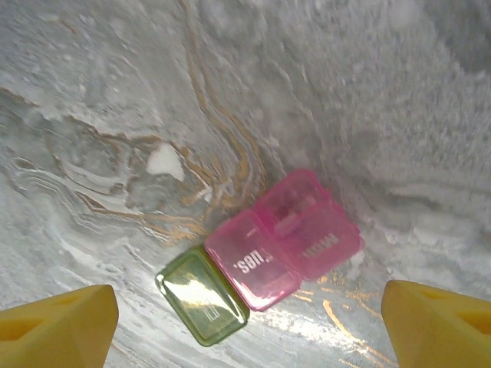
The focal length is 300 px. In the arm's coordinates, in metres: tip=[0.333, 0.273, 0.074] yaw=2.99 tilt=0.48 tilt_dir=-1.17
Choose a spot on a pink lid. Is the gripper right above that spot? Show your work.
Pink lid: pixel (239, 247)
Where the gripper would land: (269, 266)
Gap right in the picture ≈ -0.012 m
Gap up in the picture ≈ 0.007 m
Picture right, in the arm's axes = (cos(yaw), sin(yaw)) = (cos(2.99), sin(2.99)) = (-0.989, 0.151)
Picture up, in the arm's axes = (-sin(yaw), cos(yaw)) = (-0.151, -0.989)
Move = gap right × picture right + gap up × picture up = -0.012 × (-0.989, 0.151) + 0.007 × (-0.151, -0.989) = (0.011, -0.009) m
New position = tip + move = (0.333, 0.273) + (0.011, -0.009) = (0.344, 0.264) m
Length of the move = √(0.011² + (-0.009)²) = 0.014 m
Lined up (within 0.02 m)? 0.014 < 0.02, so yes
